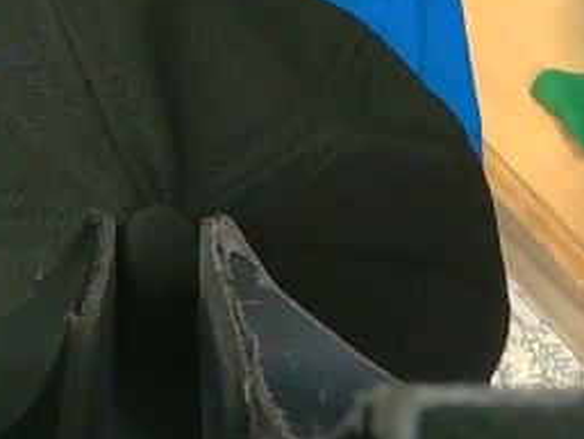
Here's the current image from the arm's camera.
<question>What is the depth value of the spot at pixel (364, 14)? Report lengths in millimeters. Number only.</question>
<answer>283</answer>
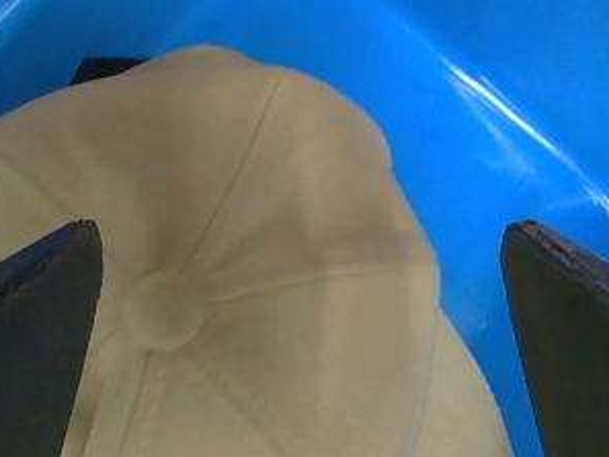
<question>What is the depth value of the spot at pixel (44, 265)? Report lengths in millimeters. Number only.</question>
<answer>122</answer>
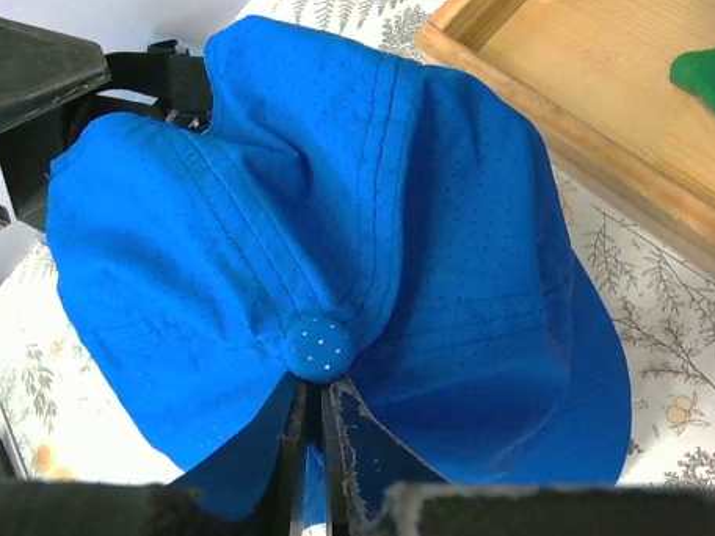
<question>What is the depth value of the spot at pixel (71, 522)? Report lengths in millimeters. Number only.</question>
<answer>31</answer>
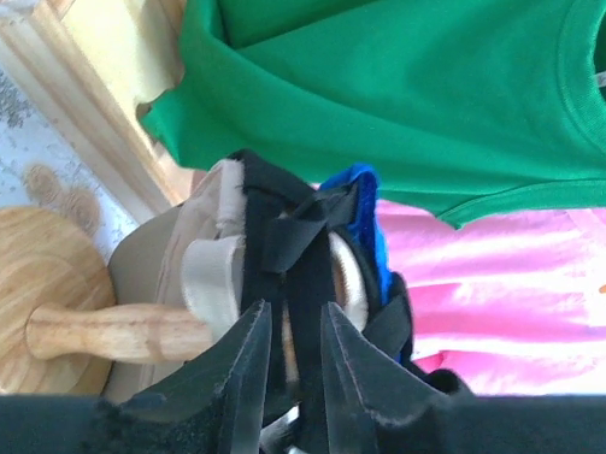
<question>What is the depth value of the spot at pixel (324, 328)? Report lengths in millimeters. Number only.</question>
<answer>130</answer>
